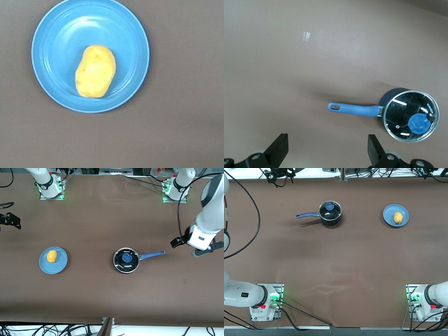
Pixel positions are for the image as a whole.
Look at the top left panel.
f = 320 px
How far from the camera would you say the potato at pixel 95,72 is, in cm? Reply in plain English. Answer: From the lens, the potato at pixel 95,72 is about 51.2 centimeters away.
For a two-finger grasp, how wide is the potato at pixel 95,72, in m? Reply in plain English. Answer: The real-world width of the potato at pixel 95,72 is close to 0.059 meters.
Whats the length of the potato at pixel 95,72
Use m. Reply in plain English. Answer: Along its longest axis, the potato at pixel 95,72 measures 0.089 meters.
